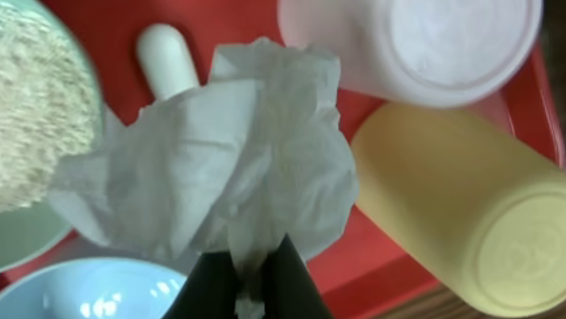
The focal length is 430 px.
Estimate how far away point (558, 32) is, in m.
0.221
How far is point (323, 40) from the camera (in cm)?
15.3
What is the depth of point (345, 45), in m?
0.138
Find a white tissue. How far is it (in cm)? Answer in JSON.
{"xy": [225, 173], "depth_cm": 8.4}
